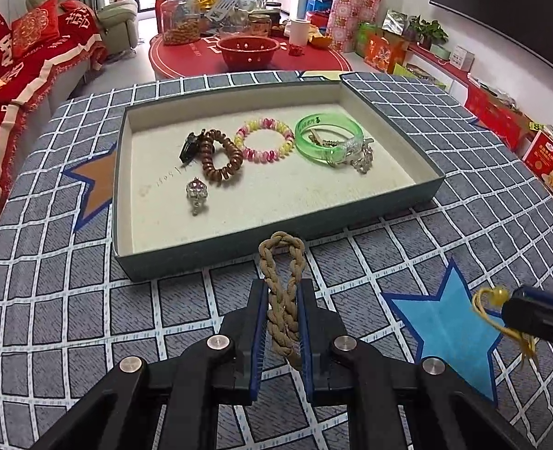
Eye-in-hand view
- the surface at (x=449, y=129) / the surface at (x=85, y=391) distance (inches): 21.5
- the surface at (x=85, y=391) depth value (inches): 5.2
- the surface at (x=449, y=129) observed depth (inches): 15.1
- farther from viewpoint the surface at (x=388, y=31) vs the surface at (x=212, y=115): surface at (x=388, y=31)
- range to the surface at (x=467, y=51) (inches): 58.0
